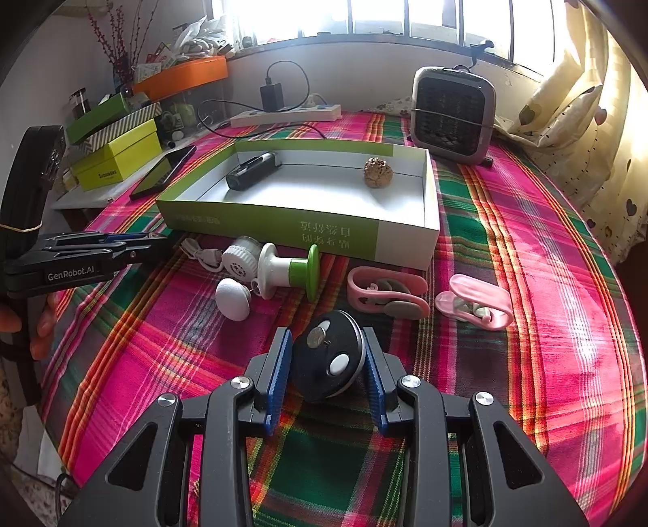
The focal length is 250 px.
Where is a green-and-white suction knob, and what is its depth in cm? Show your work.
Pixel: (275, 271)
Opposite edges: (258, 270), (319, 273)
Apparent size = sqrt((319 - 258)^2 + (273 - 270)^2) = 61 px
True size: about 3.3 cm
Depth = focal length * true size / apparent size = 250 * 3.3 / 61 = 13.5 cm
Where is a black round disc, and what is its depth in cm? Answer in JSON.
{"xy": [311, 378], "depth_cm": 10.6}
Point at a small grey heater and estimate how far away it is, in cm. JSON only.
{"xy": [453, 112], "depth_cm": 24.1}
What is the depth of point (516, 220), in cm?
19.6
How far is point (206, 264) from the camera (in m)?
0.175
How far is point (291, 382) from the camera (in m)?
0.117
